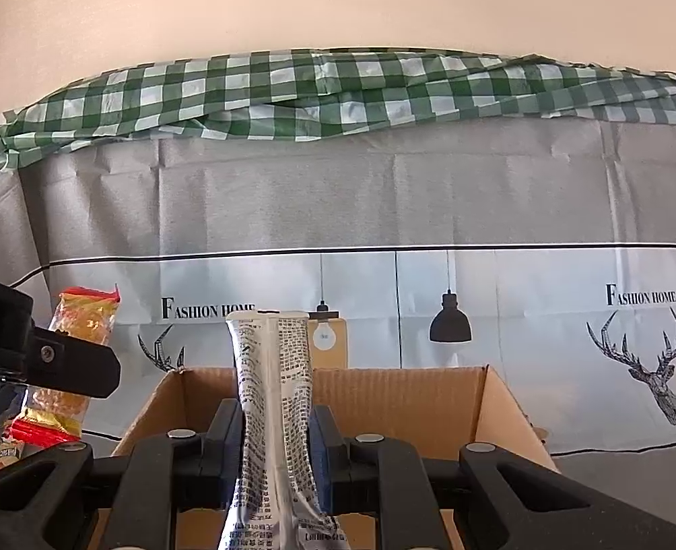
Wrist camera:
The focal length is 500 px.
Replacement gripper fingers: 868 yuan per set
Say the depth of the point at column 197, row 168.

About 66.8 cm.

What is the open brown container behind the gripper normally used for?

Storing or shipping things

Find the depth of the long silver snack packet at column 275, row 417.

About 12.3 cm.

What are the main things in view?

Gripper, wrappers, cardboard box, checked cloth, printed backdrop

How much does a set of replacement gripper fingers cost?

868 yuan

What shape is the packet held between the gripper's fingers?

Long and narrow

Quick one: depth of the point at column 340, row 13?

About 77.4 cm.

